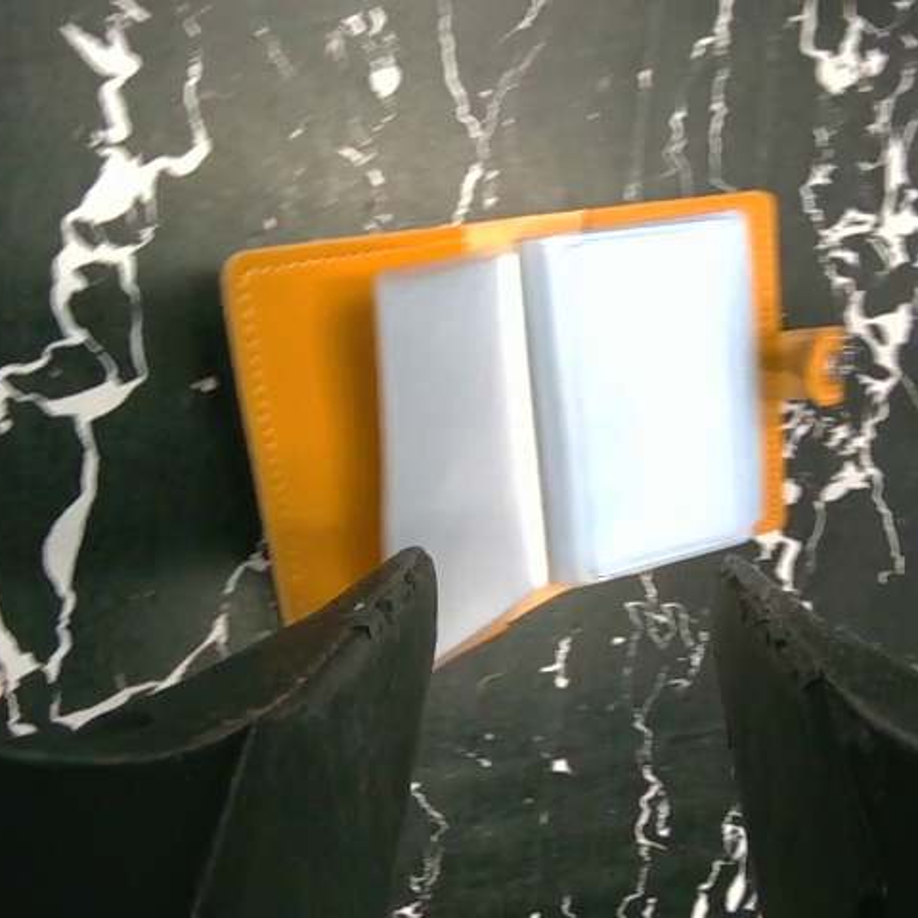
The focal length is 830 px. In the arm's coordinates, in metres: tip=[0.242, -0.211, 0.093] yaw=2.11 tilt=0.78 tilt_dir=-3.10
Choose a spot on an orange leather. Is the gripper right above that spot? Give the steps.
Orange leather: at (297, 287)
Spot straight below the gripper: (468, 492)
Offset right in the picture ≈ -0.038 m
Offset up in the picture ≈ 0.048 m
Picture right, in the arm's axes = (cos(yaw), sin(yaw)) = (cos(2.11), sin(2.11)) = (-0.513, 0.858)
Picture up, in the arm's axes = (-sin(yaw), cos(yaw)) = (-0.858, -0.513)
Move = offset right × picture right + offset up × picture up = -0.038 × (-0.513, 0.858) + 0.048 × (-0.858, -0.513) = (-0.022, -0.057) m
New position = tip + move = (0.242, -0.211) + (-0.022, -0.057) = (0.220, -0.268) m
Distance to move = √((-0.022)² + (-0.057)²) = 0.061 m
Lined up (within 0.02 m)? 0.061 ≥ 0.02, so no
